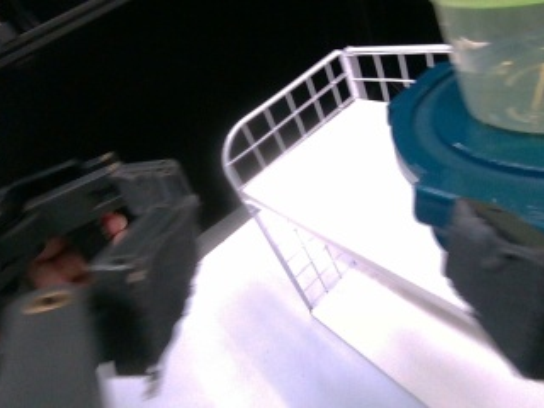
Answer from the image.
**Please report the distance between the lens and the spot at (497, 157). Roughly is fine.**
134 mm

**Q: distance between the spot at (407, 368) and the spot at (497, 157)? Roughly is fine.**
264 mm

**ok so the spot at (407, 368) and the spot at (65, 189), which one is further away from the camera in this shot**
the spot at (407, 368)

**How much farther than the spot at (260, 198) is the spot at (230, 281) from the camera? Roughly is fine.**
233 mm

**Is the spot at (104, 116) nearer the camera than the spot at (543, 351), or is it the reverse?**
the spot at (543, 351)

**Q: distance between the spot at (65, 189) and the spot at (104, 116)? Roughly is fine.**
960 mm

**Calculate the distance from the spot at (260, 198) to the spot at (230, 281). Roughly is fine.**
265 mm

